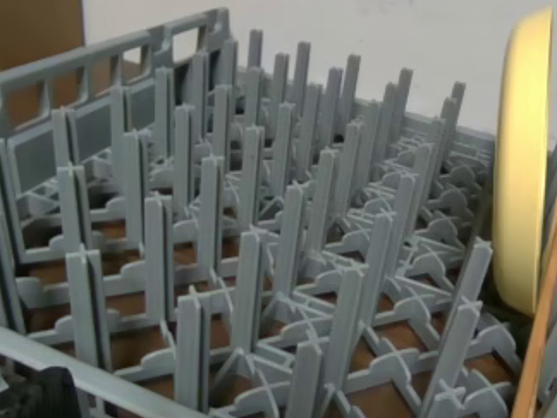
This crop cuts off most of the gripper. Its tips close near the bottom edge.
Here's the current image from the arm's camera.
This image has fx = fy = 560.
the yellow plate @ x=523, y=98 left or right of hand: right
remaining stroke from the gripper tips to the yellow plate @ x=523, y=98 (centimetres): 18
